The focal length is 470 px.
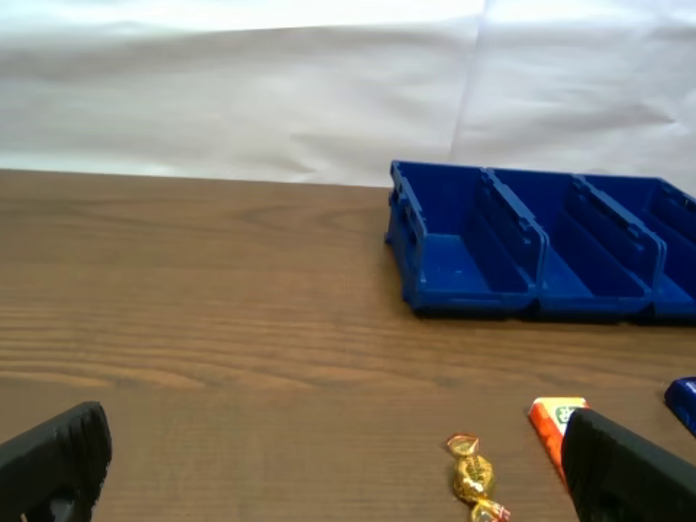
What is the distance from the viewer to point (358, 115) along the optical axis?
23.23 inches

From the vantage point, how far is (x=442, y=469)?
11.21 inches

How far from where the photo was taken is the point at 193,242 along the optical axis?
46.9 cm

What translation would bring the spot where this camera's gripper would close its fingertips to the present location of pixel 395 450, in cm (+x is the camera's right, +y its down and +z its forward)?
(3.3, 8.1, 19.5)

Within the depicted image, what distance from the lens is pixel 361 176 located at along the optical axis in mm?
634

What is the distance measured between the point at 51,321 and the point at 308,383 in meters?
0.206

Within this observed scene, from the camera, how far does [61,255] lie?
0.423m

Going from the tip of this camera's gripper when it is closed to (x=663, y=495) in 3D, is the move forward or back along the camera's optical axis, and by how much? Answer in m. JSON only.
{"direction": "back", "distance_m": 0.030}

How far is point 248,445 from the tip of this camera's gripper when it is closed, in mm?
208

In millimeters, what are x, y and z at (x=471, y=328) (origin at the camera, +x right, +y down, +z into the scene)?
(105, 58, 405)

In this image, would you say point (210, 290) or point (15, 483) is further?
point (210, 290)

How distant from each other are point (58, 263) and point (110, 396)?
18.0 cm

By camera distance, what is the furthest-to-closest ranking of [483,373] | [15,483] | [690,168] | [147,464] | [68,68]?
[690,168] > [68,68] > [483,373] > [147,464] > [15,483]

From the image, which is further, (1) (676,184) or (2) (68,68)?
(1) (676,184)

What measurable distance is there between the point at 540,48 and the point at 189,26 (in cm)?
41.3

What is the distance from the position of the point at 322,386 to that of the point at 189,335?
11.2 cm

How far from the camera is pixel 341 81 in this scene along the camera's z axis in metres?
0.566

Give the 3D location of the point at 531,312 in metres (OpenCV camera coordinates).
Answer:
(0.159, 0.045, 0.415)

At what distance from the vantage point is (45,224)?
0.467 metres

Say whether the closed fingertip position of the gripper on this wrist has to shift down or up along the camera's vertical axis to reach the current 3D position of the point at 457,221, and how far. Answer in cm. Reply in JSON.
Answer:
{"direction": "up", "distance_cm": 8.1}

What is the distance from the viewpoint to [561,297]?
40.3 cm

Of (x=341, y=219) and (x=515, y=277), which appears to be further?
(x=341, y=219)

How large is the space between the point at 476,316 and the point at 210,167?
38.4cm

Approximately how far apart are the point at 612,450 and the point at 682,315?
1.416ft

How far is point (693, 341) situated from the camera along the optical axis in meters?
0.425

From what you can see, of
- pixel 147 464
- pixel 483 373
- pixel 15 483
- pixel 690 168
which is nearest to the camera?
pixel 15 483

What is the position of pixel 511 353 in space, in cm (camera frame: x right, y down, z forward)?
(13.1, 7.4, 38.4)
